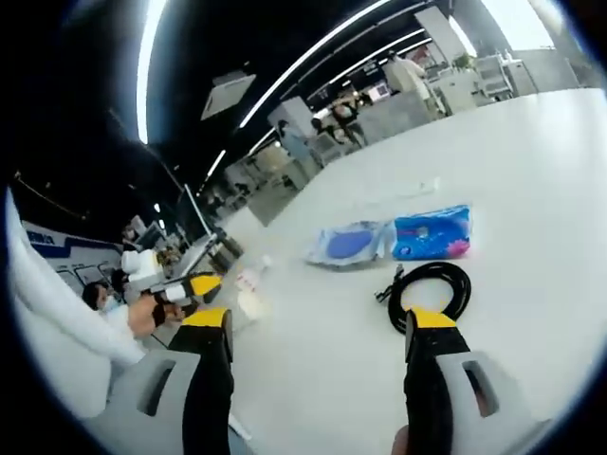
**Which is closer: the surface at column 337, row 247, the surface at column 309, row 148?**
the surface at column 337, row 247

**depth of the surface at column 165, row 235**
3.72 m

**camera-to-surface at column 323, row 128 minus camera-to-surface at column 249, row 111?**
-1.22 m

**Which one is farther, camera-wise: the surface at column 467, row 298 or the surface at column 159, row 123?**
the surface at column 159, row 123

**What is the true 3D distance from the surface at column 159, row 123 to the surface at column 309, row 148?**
2.91 m

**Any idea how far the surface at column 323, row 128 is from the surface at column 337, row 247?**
3.10 m

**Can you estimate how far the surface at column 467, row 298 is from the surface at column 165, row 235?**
5.11 m

